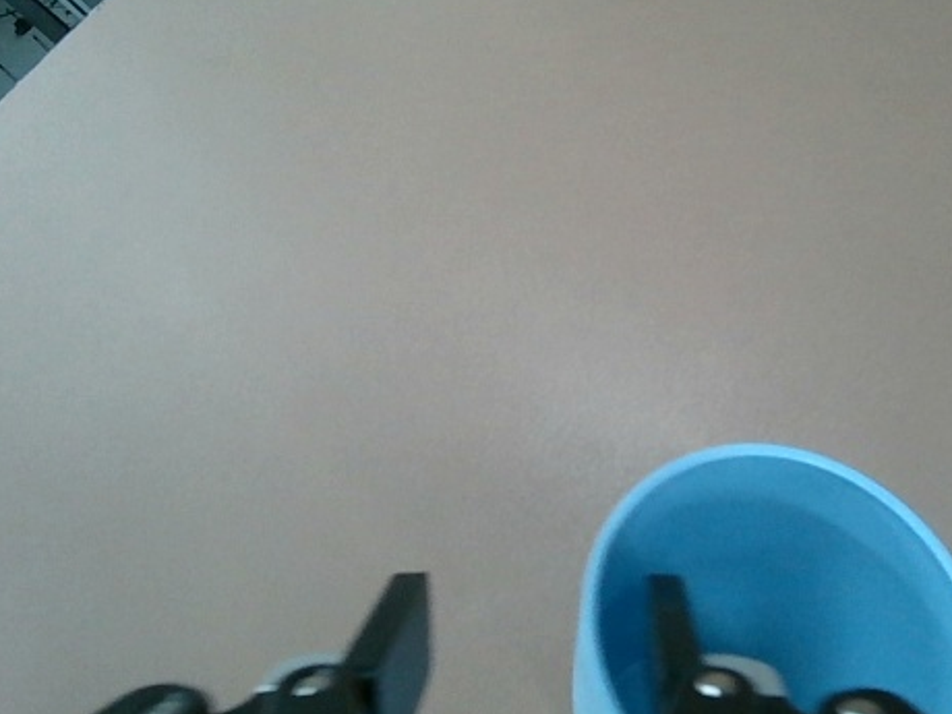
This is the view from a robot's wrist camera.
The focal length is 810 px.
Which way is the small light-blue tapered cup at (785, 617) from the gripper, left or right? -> Pretty sure it's right.
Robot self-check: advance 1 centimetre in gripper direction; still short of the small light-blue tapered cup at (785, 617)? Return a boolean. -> True
